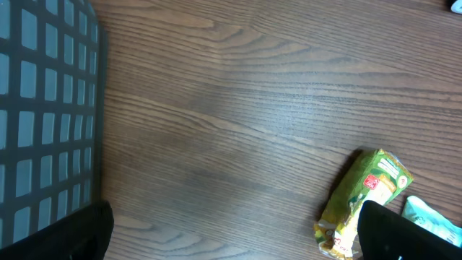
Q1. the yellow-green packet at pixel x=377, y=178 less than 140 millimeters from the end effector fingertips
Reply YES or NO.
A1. NO

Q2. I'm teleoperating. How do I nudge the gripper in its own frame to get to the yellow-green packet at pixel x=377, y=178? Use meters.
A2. It's 0.164 meters to the right, 0.090 meters down and 0.140 meters forward.

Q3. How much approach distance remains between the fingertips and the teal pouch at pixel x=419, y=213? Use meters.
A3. Approximately 0.152 meters.

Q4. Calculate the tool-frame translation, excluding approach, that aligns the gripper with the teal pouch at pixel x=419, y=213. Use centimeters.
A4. The in-plane displacement from the gripper axis to the teal pouch at pixel x=419, y=213 amounts to 24.3 centimeters to the right and 15.5 centimeters down.

